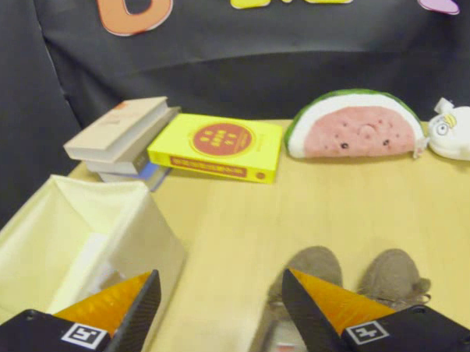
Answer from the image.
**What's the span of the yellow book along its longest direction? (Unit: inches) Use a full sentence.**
Taking its longest dimension, the yellow book measures about 10.6 in.

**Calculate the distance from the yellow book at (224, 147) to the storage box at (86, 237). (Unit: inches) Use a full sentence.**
The distance from the yellow book at (224, 147) to the storage box at (86, 237) is 13.3 in.

